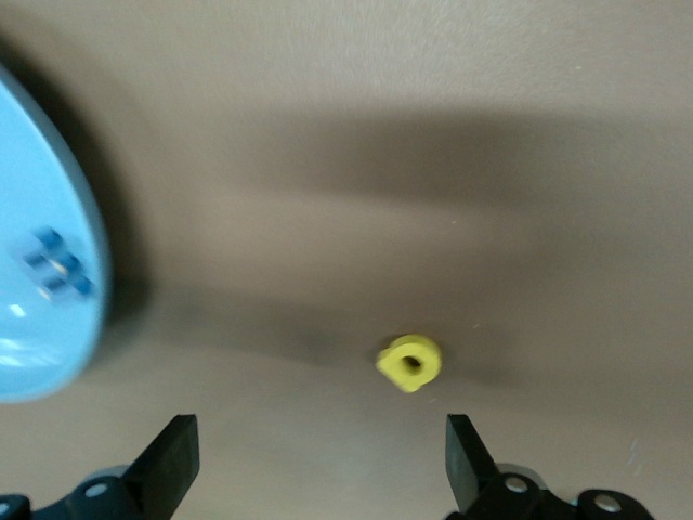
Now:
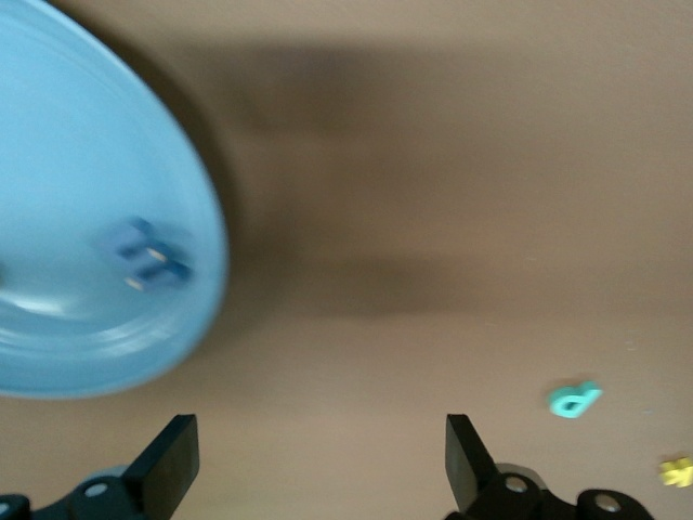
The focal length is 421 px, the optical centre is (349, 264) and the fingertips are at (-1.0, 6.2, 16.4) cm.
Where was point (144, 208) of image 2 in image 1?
[58, 222]
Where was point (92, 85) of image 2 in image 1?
out of view
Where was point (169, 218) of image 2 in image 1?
[78, 233]
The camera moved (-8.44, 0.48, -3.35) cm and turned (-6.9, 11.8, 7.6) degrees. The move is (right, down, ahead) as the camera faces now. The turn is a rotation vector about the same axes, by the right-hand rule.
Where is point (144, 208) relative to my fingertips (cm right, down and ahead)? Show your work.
In image 1: (58, 222)
Lens distortion: small
Without the rotation = (58, 222) rotated by (6.9, -11.8, -7.6) degrees = (-108, 211)
Disparity in x = -108 - 144 = -252 px
Pixels from centre = -108 - 349 = -457 px
Depth = (focal length × move right - pixels from centre × move ahead) / disparity = (421 × (-8.44) - (-457) × (-3.35)) / (-252) = (-3553.24 - 1530.95) / (-252) = -5084.19 / (-252) = 20.2 cm
Right of the camera = (x - centre x) × depth / focal length = (144 - 349) × 20.2 / 421 = -9.8 cm
Down from the camera = (y - centre y) × depth / focal length = (208 - 264) × 20.2 / 421 = -2.7 cm
From the fingertips = (right, down, depth) - fingertips = (-9.8, -2.7, 20.2) - (-1.0, 6.2, 16.4) = (-8.8, -8.9, 3.8) cm
Between the fingers? no
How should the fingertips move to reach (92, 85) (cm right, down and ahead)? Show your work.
In image 1: out of view, so can't triangulate
Depth ≈ 16.5 cm
Right of the camera ≈ -10.2 cm
Down from the camera ≈ -7.1 cm
From the fingertips = (right, down, depth) - fingertips = (-10.2, -7.1, 16.5) - (-1.0, 6.2, 16.4) = (-9.2, -13.3, 0.1) cm
Between the fingers? no
